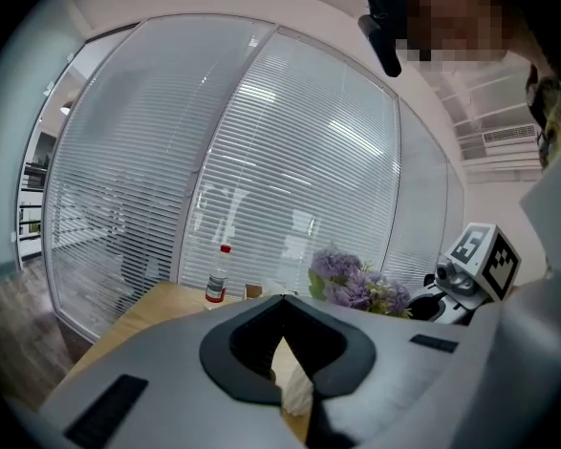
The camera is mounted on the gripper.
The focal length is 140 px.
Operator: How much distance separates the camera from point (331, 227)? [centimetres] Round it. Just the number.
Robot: 66
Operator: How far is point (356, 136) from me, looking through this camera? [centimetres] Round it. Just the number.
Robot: 67
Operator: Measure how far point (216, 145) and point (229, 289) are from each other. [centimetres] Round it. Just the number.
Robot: 60
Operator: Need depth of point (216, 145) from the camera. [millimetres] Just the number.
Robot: 513
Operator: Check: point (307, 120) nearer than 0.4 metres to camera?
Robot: no
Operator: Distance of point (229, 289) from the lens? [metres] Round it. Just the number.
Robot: 0.56
